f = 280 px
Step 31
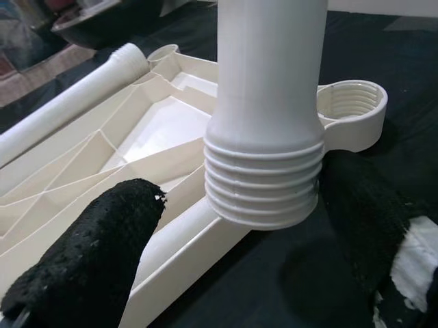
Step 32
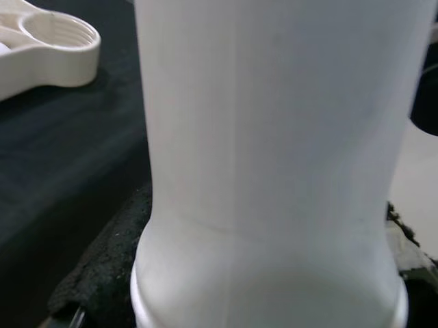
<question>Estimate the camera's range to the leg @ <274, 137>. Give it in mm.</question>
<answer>52</answer>
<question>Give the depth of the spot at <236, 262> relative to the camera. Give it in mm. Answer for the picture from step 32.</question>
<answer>60</answer>
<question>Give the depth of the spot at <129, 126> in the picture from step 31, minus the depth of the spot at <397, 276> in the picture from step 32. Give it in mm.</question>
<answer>264</answer>
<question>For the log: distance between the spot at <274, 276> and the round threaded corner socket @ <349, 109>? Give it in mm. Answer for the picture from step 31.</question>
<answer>139</answer>
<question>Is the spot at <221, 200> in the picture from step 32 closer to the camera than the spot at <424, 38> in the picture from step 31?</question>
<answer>Yes</answer>
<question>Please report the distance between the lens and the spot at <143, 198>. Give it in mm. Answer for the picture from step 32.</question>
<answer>73</answer>
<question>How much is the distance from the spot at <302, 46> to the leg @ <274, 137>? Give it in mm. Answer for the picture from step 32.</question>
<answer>16</answer>
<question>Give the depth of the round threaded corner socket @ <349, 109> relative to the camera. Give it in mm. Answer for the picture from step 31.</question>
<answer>215</answer>
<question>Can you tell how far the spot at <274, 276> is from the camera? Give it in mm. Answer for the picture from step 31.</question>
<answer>154</answer>
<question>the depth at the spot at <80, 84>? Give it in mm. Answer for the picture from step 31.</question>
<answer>353</answer>
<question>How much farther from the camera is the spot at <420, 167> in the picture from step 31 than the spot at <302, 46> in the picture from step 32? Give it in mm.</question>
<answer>125</answer>
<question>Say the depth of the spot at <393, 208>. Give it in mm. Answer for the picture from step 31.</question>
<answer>62</answer>
